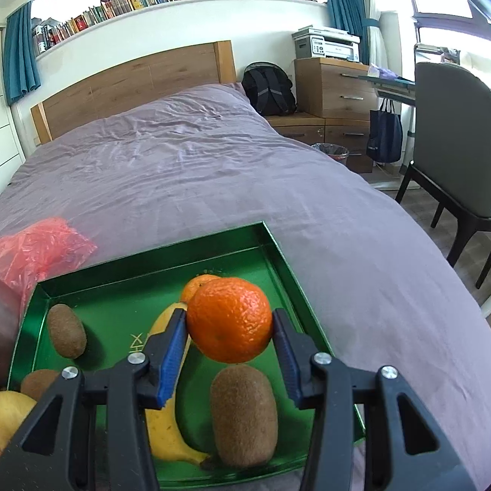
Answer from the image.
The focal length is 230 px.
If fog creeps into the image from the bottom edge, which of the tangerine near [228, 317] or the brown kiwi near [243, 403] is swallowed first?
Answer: the brown kiwi
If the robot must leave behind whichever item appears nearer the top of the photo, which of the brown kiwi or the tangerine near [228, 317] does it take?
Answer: the brown kiwi
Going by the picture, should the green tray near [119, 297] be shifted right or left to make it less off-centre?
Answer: right
